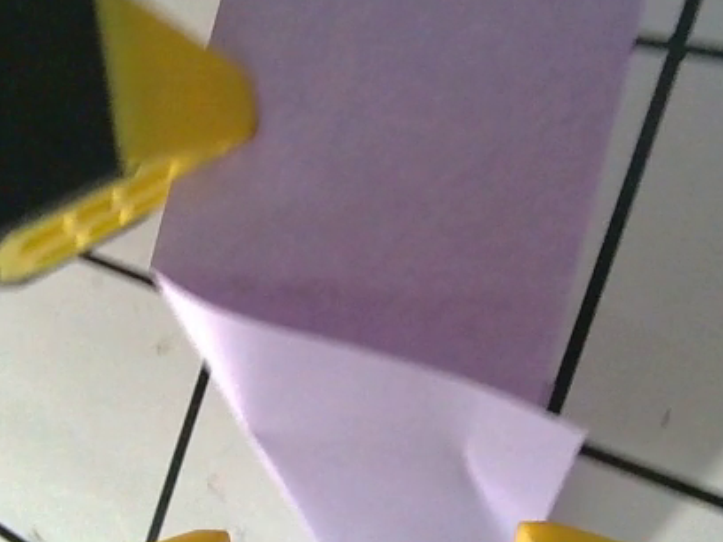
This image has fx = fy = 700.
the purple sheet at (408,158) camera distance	163 mm
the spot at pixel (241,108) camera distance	152 mm
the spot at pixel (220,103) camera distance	146 mm
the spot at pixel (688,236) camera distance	166 mm
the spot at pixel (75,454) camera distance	227 mm
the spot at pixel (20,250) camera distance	136 mm
